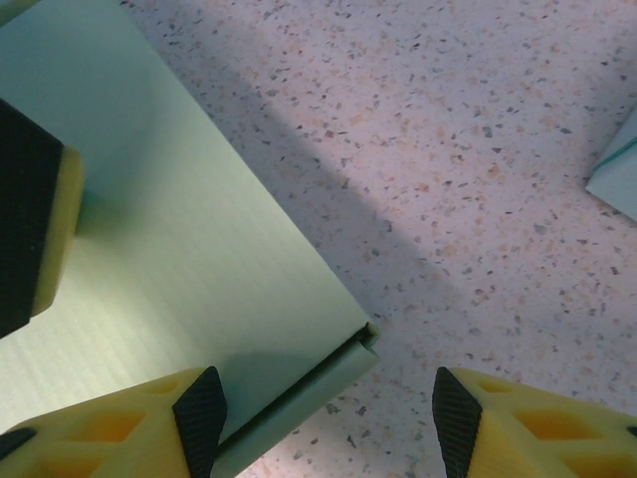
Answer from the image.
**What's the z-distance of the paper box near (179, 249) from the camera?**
10.3 centimeters

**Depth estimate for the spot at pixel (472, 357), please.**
12.9 centimeters

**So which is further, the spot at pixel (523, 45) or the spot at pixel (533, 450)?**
The spot at pixel (523, 45)

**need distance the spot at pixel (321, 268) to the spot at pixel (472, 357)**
6.5 centimeters

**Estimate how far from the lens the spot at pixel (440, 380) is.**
8.9 centimeters

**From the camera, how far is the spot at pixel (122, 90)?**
11.6 centimeters

